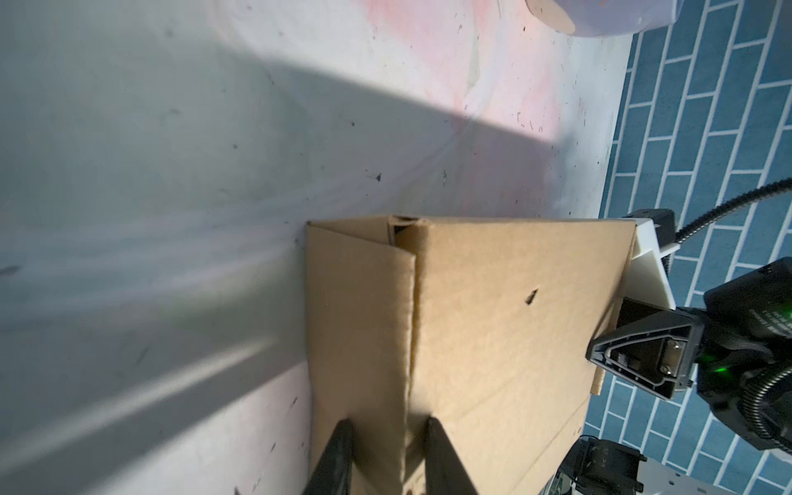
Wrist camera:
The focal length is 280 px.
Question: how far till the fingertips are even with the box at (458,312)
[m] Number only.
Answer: 0.010

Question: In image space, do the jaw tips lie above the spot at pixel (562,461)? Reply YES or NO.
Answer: YES

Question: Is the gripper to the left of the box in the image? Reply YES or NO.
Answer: YES

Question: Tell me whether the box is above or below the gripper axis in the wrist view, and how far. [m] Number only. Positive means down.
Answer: -0.036

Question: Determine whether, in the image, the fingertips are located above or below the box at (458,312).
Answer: below

